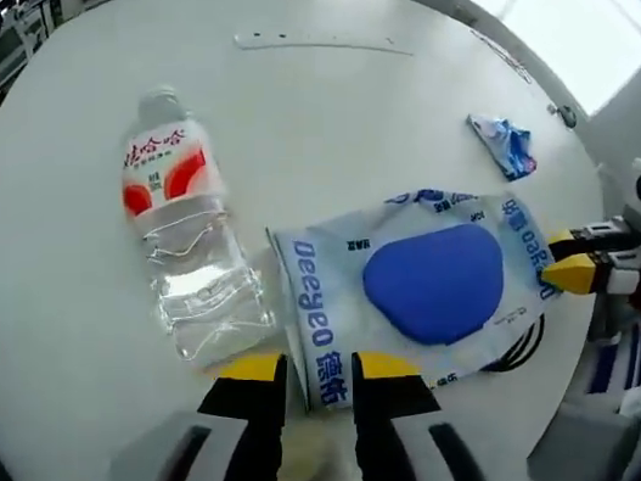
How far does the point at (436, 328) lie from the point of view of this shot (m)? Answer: Somewhere near 0.135 meters.
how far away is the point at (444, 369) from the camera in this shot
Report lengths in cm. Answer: About 12.8 centimeters.
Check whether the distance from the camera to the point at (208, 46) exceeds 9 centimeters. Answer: Yes.
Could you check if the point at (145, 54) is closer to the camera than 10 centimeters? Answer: No.
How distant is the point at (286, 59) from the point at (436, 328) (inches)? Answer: About 11.4 inches.
